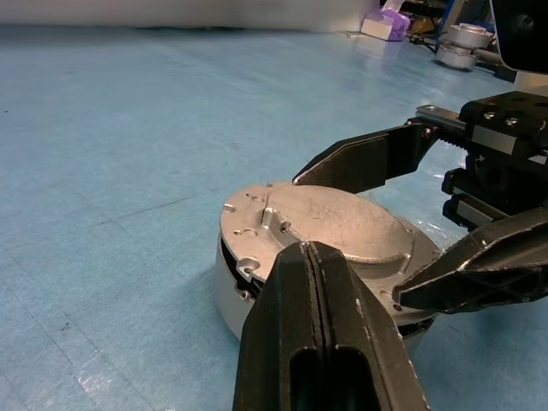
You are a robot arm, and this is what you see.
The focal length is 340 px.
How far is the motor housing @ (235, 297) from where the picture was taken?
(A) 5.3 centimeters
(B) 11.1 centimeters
B
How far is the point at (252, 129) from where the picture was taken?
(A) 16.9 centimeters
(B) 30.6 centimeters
B
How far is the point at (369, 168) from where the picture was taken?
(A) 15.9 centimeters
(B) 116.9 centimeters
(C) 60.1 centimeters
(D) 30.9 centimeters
A
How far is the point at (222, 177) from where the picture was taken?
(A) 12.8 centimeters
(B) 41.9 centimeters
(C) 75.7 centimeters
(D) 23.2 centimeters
D
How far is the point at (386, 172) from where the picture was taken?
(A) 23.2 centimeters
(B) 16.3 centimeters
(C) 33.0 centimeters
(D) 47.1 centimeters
B
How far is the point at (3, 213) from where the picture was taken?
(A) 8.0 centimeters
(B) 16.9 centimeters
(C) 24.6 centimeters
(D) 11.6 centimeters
B
